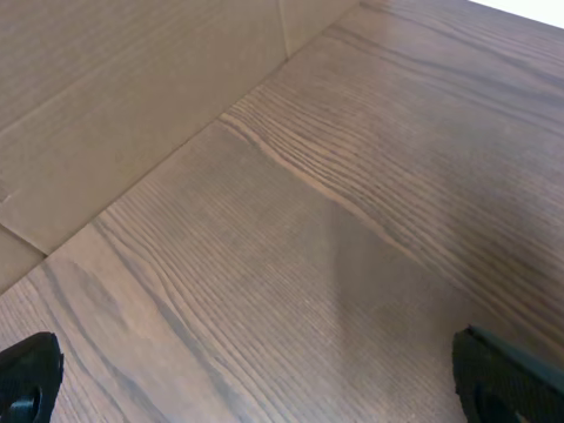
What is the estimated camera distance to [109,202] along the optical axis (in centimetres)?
42.9

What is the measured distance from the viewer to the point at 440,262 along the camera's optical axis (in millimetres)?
339

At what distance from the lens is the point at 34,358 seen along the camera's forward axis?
0.08m

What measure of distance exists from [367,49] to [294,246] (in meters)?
0.29

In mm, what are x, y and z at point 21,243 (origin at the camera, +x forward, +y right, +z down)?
(376, -265, 33)

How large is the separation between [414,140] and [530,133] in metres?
0.11

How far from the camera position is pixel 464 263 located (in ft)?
1.10

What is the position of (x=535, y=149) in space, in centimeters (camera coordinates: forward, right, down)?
(38.3, 25.0, -6.1)

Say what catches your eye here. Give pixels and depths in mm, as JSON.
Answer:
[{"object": "cardboard panel", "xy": [42, 106], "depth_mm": 321}]

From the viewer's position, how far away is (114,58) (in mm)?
345

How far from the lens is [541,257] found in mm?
327

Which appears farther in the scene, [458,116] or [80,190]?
[458,116]

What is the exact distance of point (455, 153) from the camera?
1.299 ft

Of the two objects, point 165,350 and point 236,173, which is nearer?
point 165,350

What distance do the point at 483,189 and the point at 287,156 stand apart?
20.0 cm

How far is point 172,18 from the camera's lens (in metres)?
0.36

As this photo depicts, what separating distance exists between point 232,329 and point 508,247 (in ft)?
0.83

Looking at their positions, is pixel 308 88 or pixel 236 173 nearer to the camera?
pixel 236 173
